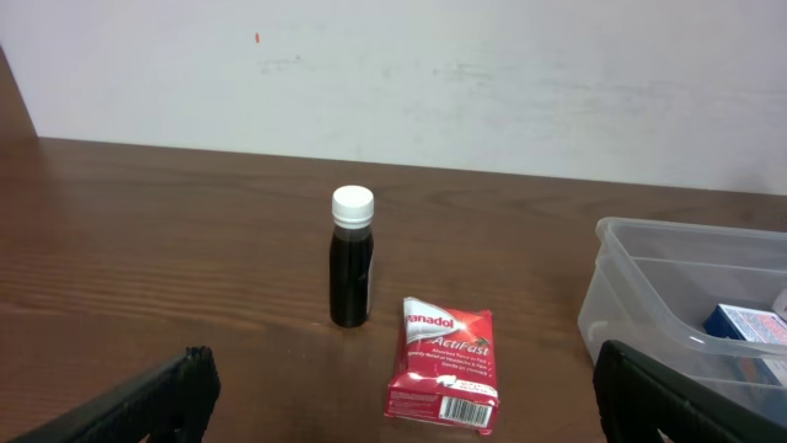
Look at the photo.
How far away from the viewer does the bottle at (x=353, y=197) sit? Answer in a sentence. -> The range from the camera to the bottle at (x=353, y=197) is 0.281 m.
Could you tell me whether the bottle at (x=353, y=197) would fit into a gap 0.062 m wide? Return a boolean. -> true
